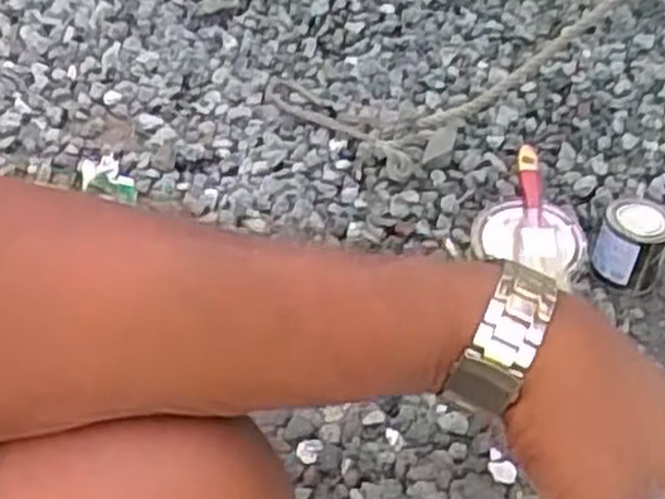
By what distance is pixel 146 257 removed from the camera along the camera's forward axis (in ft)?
0.930

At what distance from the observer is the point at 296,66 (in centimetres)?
124.6

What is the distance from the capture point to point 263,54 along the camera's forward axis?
4.148ft

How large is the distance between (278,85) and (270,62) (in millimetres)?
61

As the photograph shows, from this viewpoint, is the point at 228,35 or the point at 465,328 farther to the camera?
the point at 228,35

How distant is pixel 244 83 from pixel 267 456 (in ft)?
3.131

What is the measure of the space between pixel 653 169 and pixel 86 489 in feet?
3.088

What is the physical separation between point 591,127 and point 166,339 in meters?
0.957

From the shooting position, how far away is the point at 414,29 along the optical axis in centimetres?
128.0

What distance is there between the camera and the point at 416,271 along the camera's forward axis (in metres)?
0.293

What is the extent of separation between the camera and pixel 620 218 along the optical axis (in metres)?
0.927

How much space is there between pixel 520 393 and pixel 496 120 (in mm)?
886

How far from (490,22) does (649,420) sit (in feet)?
3.506

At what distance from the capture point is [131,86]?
121.7 centimetres

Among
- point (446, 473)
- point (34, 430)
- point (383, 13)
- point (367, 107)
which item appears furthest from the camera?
point (383, 13)

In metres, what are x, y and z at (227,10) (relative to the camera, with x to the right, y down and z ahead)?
(-0.158, -0.358, 1.318)

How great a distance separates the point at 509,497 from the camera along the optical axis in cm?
79.2

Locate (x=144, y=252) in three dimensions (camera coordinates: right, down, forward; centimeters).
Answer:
(-6.0, 0.1, 28.3)

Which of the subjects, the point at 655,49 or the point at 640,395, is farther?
the point at 655,49

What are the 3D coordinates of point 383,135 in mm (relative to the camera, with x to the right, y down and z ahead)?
(63, -141, 1078)

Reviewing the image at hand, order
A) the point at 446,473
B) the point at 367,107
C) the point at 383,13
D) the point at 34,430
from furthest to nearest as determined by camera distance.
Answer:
the point at 383,13 → the point at 367,107 → the point at 446,473 → the point at 34,430

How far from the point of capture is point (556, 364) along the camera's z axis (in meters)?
0.288

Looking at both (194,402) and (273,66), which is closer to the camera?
(194,402)
